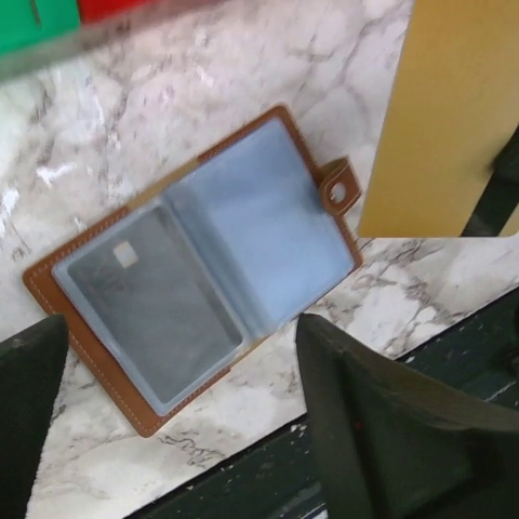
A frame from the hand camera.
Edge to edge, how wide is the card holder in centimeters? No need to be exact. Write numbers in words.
ten centimetres
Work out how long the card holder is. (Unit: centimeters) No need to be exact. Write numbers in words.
seventeen centimetres
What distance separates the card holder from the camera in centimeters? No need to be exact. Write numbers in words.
twenty-four centimetres
